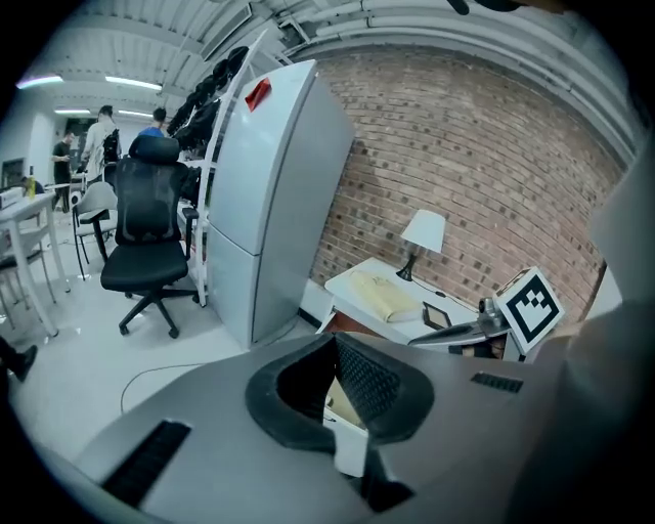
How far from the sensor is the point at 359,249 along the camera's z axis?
1.030m

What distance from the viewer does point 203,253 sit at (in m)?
0.905

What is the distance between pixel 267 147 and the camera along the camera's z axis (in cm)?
49.3

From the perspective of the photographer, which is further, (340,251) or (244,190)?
(340,251)

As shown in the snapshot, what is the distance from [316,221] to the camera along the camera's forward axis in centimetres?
94.2

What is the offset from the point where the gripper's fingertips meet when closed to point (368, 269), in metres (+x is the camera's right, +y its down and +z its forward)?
(0.189, -0.006, 0.642)

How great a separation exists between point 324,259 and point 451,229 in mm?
866

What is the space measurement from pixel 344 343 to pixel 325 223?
3.527ft

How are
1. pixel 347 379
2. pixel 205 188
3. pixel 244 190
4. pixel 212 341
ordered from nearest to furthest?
pixel 347 379 < pixel 244 190 < pixel 205 188 < pixel 212 341

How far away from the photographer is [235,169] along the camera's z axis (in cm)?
59.9

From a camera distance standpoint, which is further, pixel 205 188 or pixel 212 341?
pixel 212 341

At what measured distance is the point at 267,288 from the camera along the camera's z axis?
0.804m

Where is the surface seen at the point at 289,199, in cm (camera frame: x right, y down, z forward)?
(-18.1, -27.6, 65.7)

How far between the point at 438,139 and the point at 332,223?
0.888 metres

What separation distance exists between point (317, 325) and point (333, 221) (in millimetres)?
851

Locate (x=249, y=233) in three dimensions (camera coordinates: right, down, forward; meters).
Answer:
(-0.341, -0.112, 0.610)

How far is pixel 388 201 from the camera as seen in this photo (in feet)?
2.913

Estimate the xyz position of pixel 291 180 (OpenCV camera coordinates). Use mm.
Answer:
(-164, -343, 612)

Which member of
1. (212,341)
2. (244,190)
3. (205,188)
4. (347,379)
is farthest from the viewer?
(212,341)

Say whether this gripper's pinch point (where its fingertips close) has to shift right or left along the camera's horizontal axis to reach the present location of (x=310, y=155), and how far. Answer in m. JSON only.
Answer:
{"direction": "left", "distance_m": 0.094}

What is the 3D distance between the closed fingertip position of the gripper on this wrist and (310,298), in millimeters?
1178

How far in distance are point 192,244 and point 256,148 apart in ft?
2.713

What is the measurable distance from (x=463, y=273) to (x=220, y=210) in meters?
1.412

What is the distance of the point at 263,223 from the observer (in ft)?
1.964

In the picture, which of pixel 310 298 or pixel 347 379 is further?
pixel 310 298

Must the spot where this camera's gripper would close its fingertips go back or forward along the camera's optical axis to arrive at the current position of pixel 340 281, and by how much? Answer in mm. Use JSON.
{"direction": "forward", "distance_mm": 411}

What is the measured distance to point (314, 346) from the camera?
8.5cm
